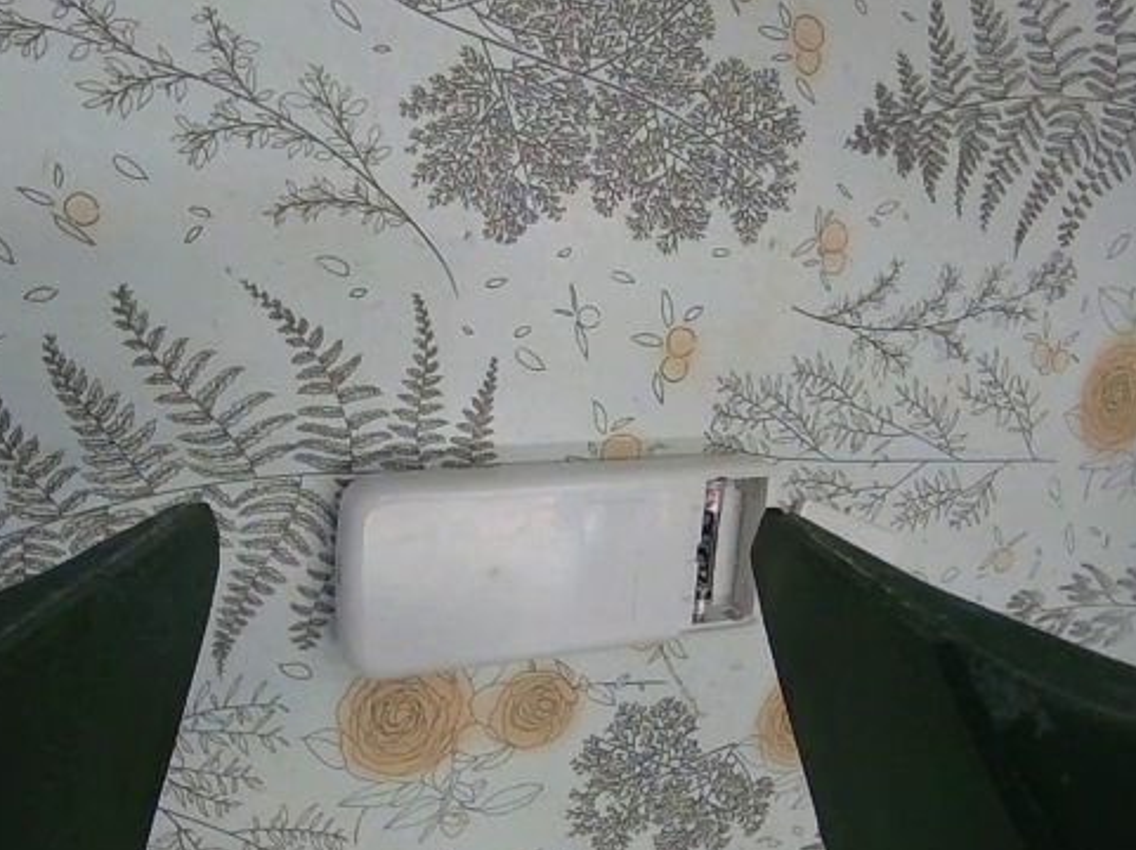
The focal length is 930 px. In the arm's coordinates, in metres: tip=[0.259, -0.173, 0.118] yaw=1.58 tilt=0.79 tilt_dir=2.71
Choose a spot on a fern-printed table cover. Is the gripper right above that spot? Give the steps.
Fern-printed table cover: pixel (237, 178)
Where the gripper would land: (335, 424)
Offset right in the picture ≈ -0.022 m
Offset up in the picture ≈ 0.061 m
Picture right, in the arm's axes = (cos(yaw), sin(yaw)) = (cos(1.58), sin(1.58)) = (-0.009, 1.000)
Picture up, in the arm's axes = (-sin(yaw), cos(yaw)) = (-1.000, -0.009)
Move = offset right × picture right + offset up × picture up = -0.022 × (-0.009, 1.000) + 0.061 × (-1.000, -0.009) = (-0.061, -0.023) m
Goal = tip + move = (0.259, -0.173) + (-0.061, -0.023) = (0.198, -0.196) m
Length of the move = √((-0.061)² + (-0.023)²) = 0.065 m
Lined up (within 0.02 m)? 0.065 ≥ 0.02, so no
